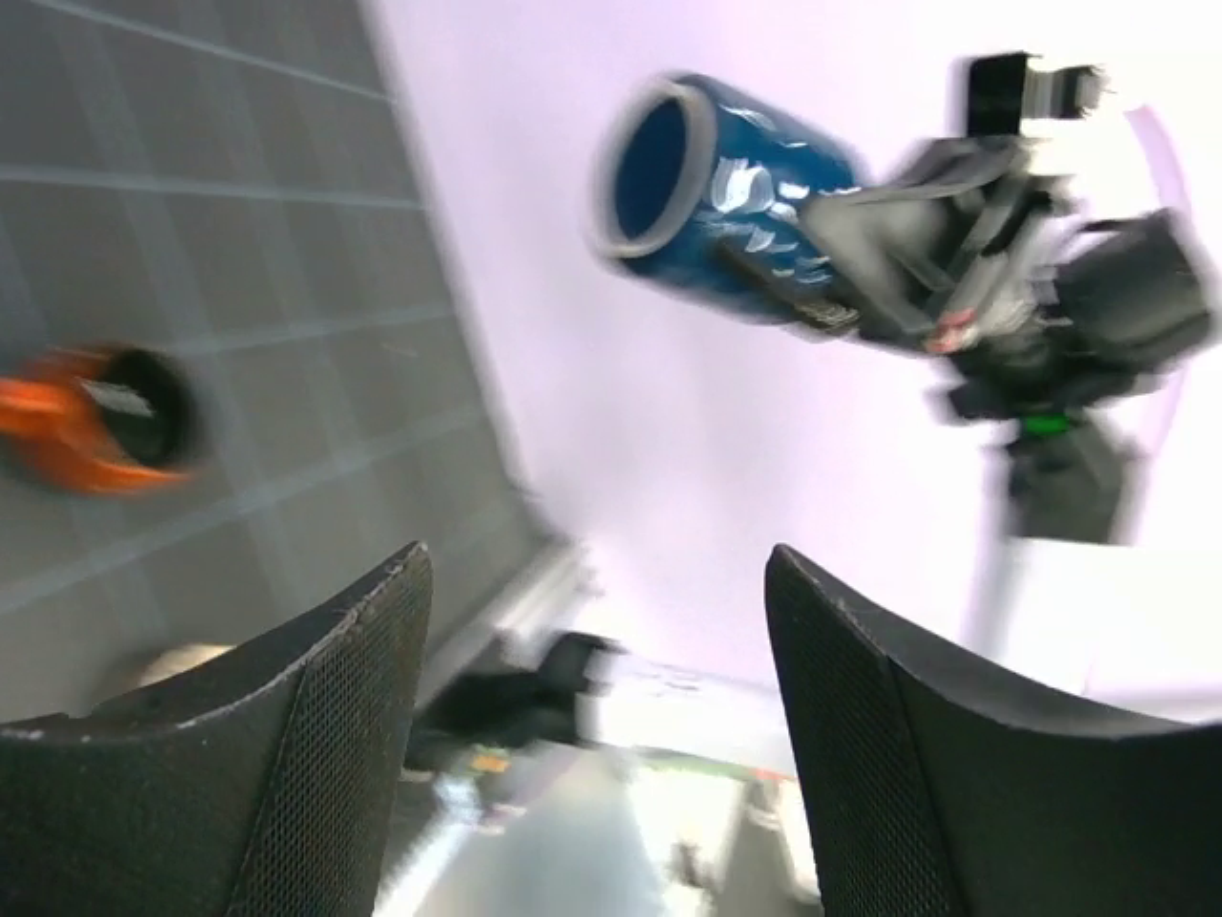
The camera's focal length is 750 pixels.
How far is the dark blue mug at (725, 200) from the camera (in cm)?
28.2
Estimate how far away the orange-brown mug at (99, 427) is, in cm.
40.9
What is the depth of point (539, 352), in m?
0.86
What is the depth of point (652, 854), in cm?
97.0
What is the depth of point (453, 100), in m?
0.80
